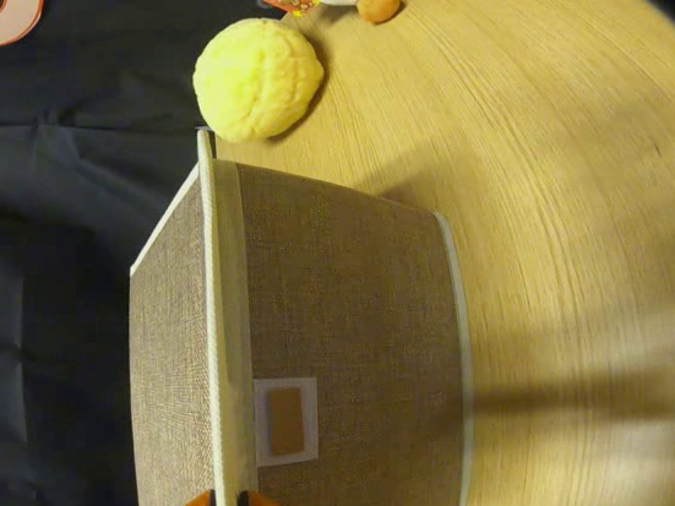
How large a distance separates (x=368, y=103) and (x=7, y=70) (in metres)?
0.788

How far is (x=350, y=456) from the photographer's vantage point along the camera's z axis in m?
0.162

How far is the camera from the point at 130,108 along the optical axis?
818mm

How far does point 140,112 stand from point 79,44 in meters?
0.266

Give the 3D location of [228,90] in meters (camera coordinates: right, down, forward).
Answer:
(-0.097, -0.196, 0.374)

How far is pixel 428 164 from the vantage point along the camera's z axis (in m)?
0.312

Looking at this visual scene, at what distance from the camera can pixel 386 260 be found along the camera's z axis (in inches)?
8.70

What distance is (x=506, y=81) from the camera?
0.822ft

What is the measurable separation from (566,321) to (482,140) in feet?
0.490

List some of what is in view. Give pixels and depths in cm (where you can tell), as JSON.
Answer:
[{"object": "storage box", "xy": [347, 363], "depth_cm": 17.7}, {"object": "wooden table", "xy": [569, 241]}, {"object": "yellow ball", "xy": [260, 80], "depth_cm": 36.4}]

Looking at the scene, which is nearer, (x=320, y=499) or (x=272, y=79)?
(x=320, y=499)

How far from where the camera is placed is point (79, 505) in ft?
1.968

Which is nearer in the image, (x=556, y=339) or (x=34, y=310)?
(x=556, y=339)

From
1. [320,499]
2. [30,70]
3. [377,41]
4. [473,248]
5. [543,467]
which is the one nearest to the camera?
[320,499]

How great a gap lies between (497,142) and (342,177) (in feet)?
0.555

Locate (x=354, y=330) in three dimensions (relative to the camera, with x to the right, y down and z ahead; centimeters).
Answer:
(0.9, 4.1, 18.6)

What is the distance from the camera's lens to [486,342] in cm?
25.5

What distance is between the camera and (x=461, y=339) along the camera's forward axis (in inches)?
10.02
